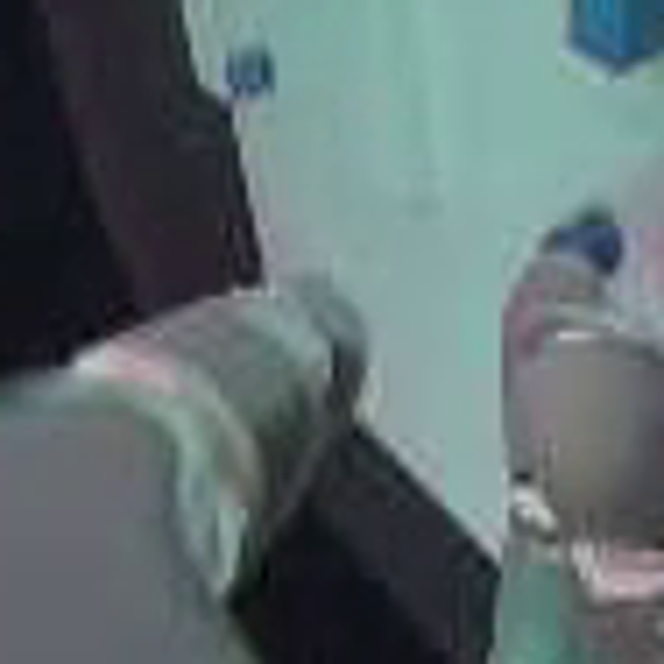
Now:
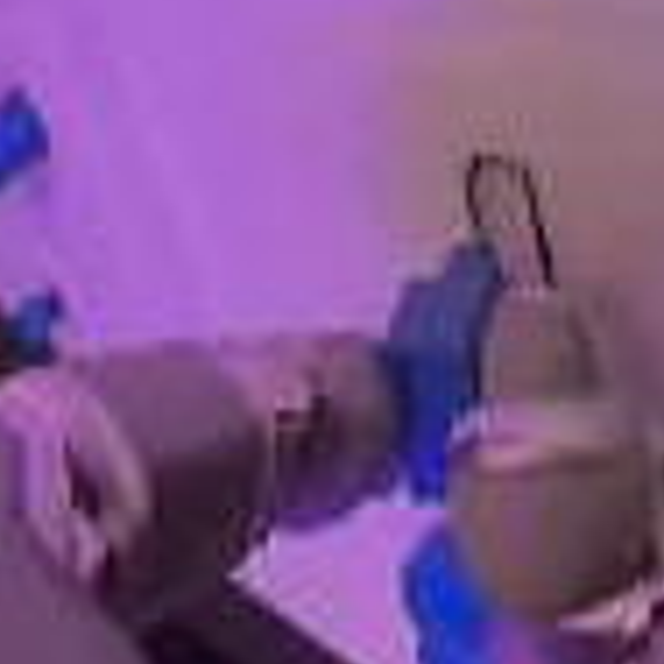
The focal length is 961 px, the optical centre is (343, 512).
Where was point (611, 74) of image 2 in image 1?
out of view
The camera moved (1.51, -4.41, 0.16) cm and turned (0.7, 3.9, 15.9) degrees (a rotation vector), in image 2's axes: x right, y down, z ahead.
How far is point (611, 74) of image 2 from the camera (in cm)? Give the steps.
Match in image 1: out of view, so can't triangulate
Depth by eye ≈ 11.2 cm
